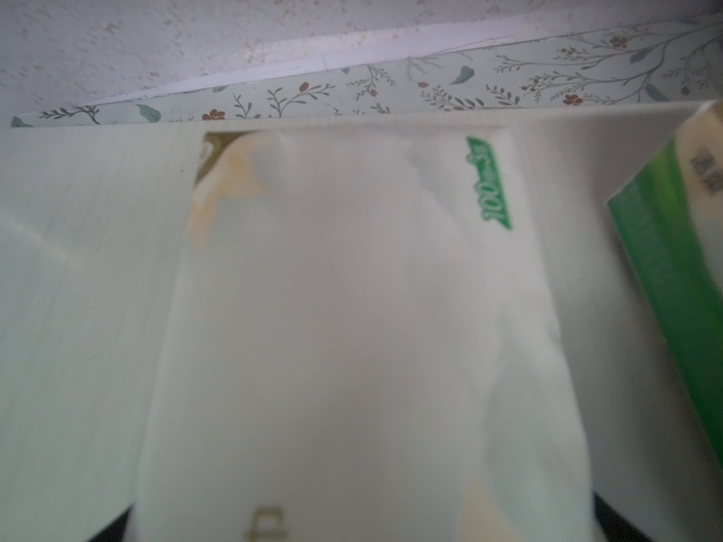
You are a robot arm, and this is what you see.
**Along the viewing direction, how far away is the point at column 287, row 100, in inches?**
10.3 in

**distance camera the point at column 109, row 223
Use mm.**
142 mm

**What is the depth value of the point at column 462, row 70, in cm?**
26.9 cm

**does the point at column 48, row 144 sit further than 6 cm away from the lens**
yes

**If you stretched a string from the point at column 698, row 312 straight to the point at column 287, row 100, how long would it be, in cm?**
28.3 cm

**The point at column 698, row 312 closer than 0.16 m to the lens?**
yes

